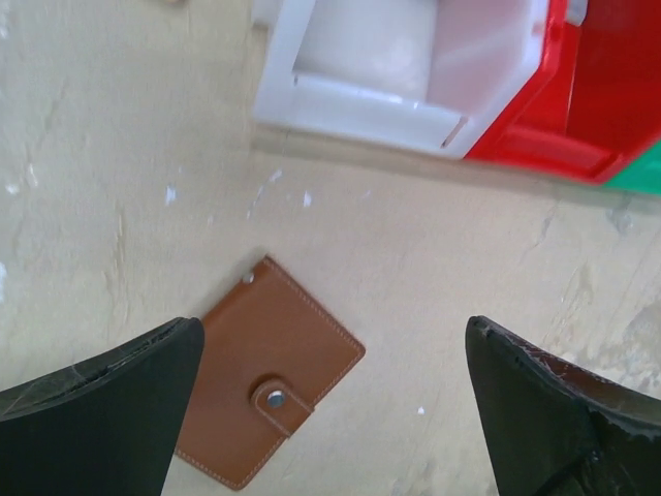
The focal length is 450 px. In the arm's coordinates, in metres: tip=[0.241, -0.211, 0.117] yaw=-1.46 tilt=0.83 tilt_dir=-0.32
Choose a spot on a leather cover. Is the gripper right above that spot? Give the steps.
Leather cover: at (282, 351)
Where the gripper would land: (265, 285)
Gap right in the image ~ 0.008 m
Gap up in the image ~ -0.036 m
Image right, in the arm's axes = (cos(yaw), sin(yaw)) = (cos(-1.46), sin(-1.46)) = (0.111, -0.994)
Image up, in the arm's axes = (-sin(yaw), cos(yaw)) = (0.994, 0.111)
Move = gap right * image right + gap up * image up = 0.008 * (0.111, -0.994) + (-0.036) * (0.994, 0.111) = (-0.035, -0.012) m
Target = tip + move = (0.241, -0.211) + (-0.035, -0.012) = (0.206, -0.223) m
Distance to move = sqrt((-0.035)**2 + (-0.012)**2) = 0.037 m
Lined up (within 0.02 m)? 0.037 >= 0.02, so no
